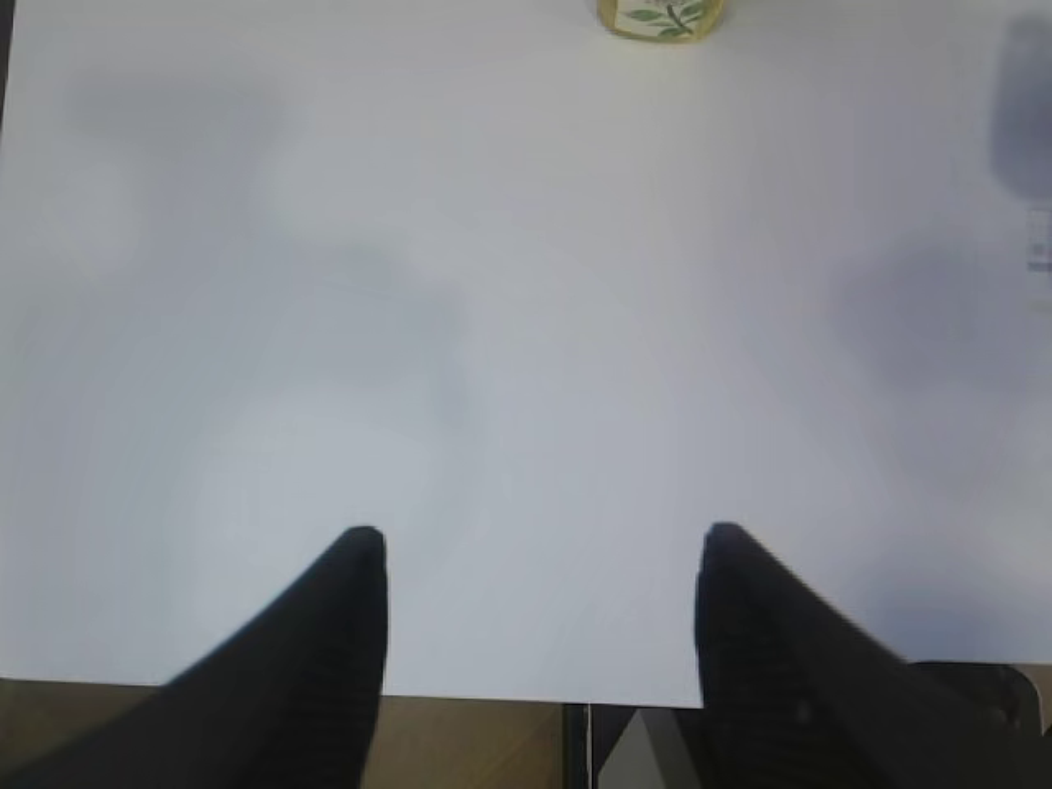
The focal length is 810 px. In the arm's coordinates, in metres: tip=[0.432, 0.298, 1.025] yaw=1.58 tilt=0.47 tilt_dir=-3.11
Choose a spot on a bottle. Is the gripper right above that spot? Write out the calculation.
Bottle: at (645, 25)
Going straight down, the gripper lands at: (540, 496)
Error right in the picture ≈ 0.048 m
Error up in the picture ≈ 0.221 m
Picture right, in the arm's axes = (cos(yaw), sin(yaw)) = (cos(1.58), sin(1.58)) = (-0.009, 1.000)
Picture up, in the arm's axes = (-sin(yaw), cos(yaw)) = (-1.000, -0.009)
Move = error right × picture right + error up × picture up = 0.048 × (-0.009, 1.000) + 0.221 × (-1.000, -0.009) = (-0.221, 0.046) m
Target = tip + move = (0.432, 0.298) + (-0.221, 0.046) = (0.211, 0.344) m
Distance to move = √((-0.221)² + 0.046²) = 0.226 m
Lined up (within 0.02 m)? 0.226 ≥ 0.02, so no
